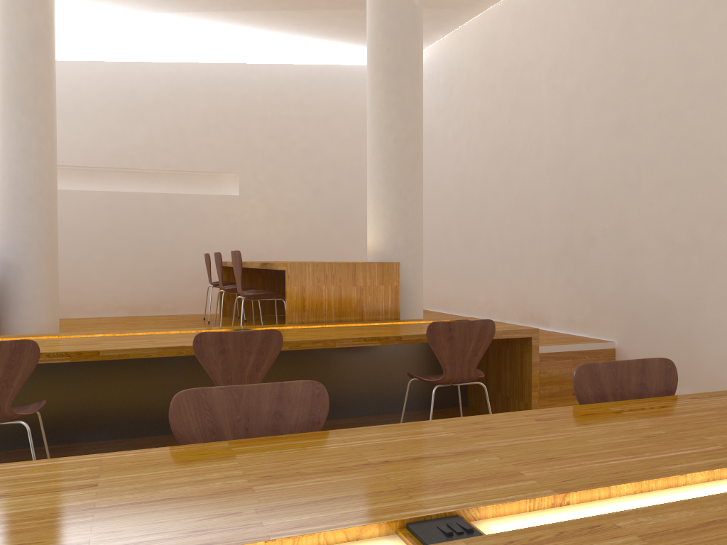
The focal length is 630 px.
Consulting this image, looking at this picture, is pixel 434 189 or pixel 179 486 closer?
pixel 179 486

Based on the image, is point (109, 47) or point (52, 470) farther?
point (109, 47)

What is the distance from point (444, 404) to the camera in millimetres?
4218

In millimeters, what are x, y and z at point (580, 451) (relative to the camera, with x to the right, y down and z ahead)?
(448, 370, 1300)

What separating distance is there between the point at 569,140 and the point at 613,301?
1.41m

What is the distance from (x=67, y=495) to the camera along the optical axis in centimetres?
106

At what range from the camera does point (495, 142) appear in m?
6.29

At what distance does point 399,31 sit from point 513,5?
1985 millimetres

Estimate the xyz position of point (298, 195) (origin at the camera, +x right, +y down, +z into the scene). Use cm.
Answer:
(-79, -94, 764)

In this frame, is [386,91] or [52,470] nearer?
[52,470]

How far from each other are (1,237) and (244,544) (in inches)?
194

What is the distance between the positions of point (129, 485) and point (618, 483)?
86 cm

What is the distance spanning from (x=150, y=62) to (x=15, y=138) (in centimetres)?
251

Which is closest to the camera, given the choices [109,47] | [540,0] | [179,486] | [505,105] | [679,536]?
[679,536]

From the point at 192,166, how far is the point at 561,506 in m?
6.74

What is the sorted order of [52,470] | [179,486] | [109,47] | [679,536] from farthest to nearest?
[109,47] > [52,470] > [179,486] > [679,536]

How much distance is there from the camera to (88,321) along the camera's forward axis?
6470 millimetres

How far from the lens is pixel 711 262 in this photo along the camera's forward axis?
397cm

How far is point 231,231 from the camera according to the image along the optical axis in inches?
290

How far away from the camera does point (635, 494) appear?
112cm

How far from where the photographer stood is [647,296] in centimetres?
446

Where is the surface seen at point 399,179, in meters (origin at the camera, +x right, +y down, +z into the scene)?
(0.26, -0.68, 4.60)

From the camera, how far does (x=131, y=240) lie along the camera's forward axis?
275 inches
